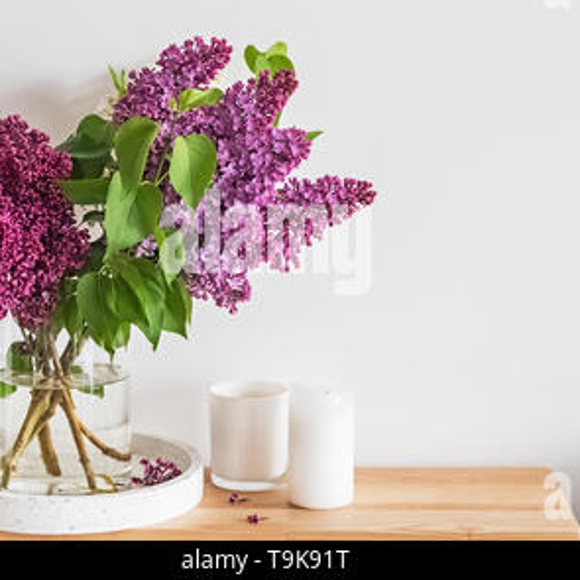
* **depth at the white ceramic cup seen at column 248, row 435 (m):** 1.47
* **depth at the clear glass vase seen at column 58, row 413 (m):** 1.39
* **depth at the round tray seen at column 59, row 512 (m):** 1.35
* **depth at the lilac bouquet seen at column 113, row 219 (m):** 1.28
